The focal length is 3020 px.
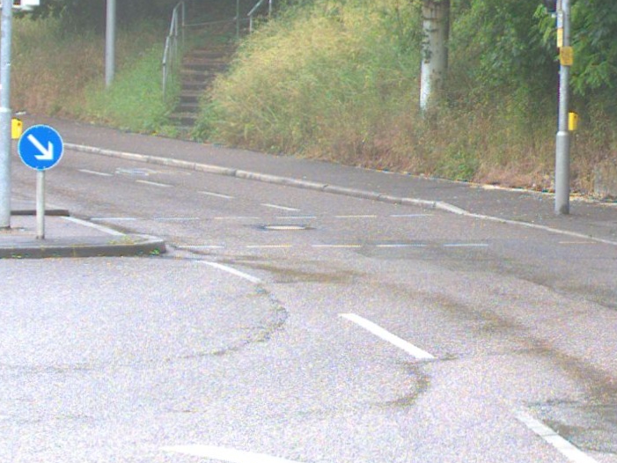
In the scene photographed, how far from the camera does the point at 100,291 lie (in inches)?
932

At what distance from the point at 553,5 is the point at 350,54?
7349 mm

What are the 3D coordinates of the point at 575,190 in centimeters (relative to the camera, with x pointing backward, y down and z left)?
(-3663, -49, -324)

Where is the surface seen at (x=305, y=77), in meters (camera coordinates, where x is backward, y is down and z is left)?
(-44.80, -2.26, 0.04)

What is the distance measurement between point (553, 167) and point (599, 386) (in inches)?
845

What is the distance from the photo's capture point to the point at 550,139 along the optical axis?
38.9 m

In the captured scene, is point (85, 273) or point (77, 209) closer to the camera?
point (85, 273)

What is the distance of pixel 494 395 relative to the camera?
1666cm

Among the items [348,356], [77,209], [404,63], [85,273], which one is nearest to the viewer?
[348,356]

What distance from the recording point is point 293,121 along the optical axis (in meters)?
45.5

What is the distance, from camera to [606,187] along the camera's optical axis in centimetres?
3698

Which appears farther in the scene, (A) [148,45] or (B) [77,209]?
(A) [148,45]

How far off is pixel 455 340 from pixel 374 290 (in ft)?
12.4

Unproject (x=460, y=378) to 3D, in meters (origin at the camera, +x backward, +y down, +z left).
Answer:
(-17.53, 0.85, -0.88)

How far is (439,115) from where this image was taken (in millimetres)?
41552

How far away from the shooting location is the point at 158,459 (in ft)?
45.1

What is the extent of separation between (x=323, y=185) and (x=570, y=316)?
57.6ft

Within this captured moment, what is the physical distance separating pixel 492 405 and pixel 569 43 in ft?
68.6

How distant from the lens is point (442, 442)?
47.9ft

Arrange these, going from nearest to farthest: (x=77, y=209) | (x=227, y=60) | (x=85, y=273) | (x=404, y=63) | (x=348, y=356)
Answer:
(x=348, y=356), (x=85, y=273), (x=77, y=209), (x=404, y=63), (x=227, y=60)

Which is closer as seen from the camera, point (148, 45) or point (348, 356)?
point (348, 356)

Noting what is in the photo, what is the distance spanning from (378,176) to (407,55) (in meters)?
5.26

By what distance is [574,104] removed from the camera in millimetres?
38426
